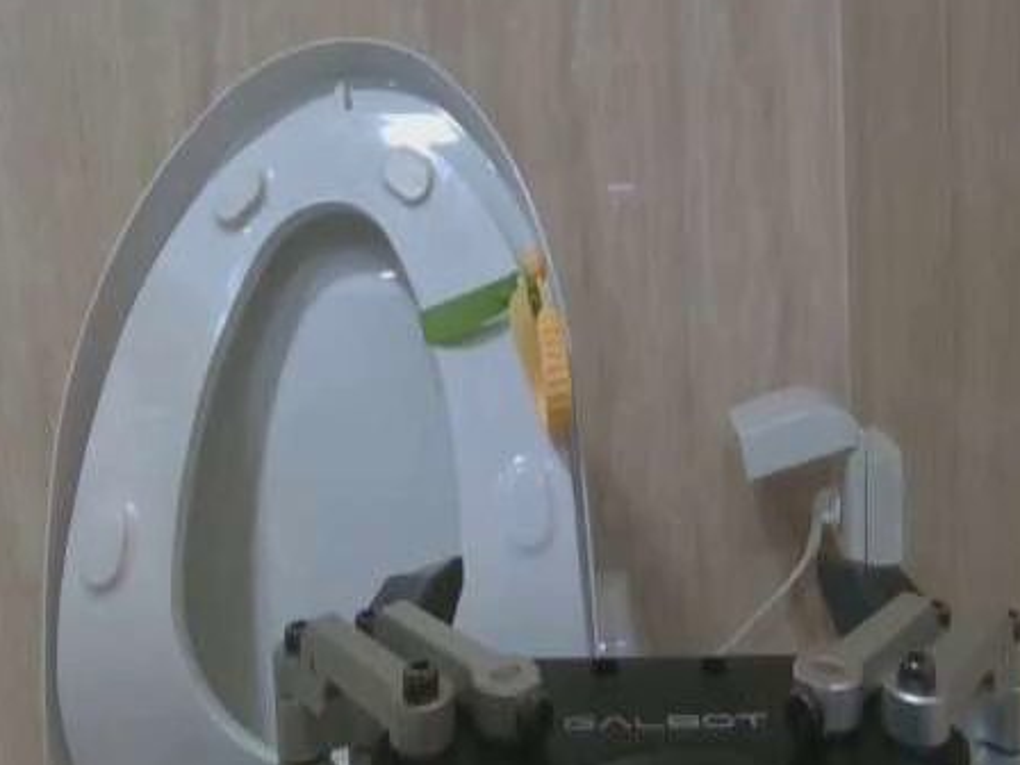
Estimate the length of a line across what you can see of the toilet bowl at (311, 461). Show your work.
Physical size: about 37.7 cm
Edge pixels: (54, 471), (577, 452)
Size in the image = sqrt((577 - 54)^2 + (471 - 452)^2) = 523 px
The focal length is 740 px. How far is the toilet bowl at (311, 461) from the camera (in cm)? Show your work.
Depth = focal length * physical size / size in the image = 740 * 37.7 / 523 = 53.3 cm
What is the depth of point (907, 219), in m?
0.670
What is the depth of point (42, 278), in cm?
83.6
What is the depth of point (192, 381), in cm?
53.5
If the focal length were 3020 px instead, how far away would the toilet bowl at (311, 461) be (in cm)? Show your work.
Depth = focal length * physical size / size in the image = 3020 * 37.7 / 523 = 217.7 cm
